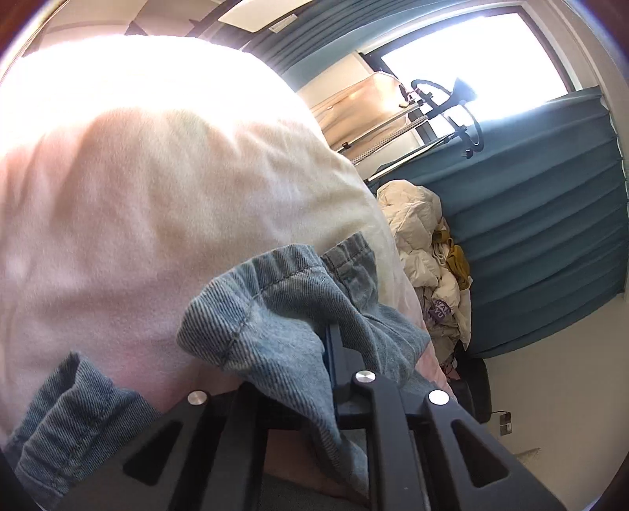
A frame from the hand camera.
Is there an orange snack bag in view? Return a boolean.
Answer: False
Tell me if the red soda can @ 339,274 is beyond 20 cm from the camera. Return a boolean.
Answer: No red soda can in this image.
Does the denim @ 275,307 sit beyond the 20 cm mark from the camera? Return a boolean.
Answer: False
